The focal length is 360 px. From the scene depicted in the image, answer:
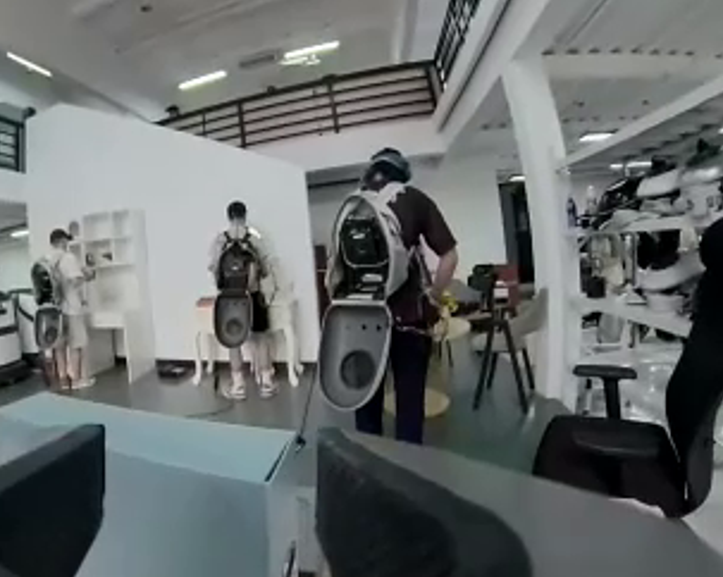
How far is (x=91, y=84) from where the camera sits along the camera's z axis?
4887 millimetres

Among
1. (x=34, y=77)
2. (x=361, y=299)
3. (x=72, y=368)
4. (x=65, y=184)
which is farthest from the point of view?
(x=34, y=77)

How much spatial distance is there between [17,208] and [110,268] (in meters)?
2.495

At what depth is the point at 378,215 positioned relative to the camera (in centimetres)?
149.6

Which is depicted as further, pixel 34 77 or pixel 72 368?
pixel 34 77

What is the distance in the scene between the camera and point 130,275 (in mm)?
3426

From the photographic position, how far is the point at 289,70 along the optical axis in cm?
763.2

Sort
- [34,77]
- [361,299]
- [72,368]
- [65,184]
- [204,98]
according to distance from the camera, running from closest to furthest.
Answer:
[361,299] → [72,368] → [65,184] → [34,77] → [204,98]

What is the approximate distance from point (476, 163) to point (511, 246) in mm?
1813

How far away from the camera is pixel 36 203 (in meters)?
3.466

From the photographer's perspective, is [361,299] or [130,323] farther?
[130,323]

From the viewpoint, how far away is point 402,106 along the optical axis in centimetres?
504.4

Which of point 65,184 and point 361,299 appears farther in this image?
point 65,184

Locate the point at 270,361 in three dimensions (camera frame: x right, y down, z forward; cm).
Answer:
(-81.3, 69.4, 332.6)

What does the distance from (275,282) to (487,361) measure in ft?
6.449

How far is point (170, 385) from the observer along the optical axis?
3161 millimetres

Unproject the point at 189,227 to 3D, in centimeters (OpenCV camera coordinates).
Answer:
(-179.8, -65.4, 353.2)

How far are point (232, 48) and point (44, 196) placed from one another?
549.4 cm

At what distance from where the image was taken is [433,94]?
5.057 m

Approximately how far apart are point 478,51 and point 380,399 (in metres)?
2.829

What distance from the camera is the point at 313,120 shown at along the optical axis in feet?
16.521

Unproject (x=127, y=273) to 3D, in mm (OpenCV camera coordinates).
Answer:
(-2540, -142, 3419)

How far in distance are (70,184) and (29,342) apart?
7.074 ft
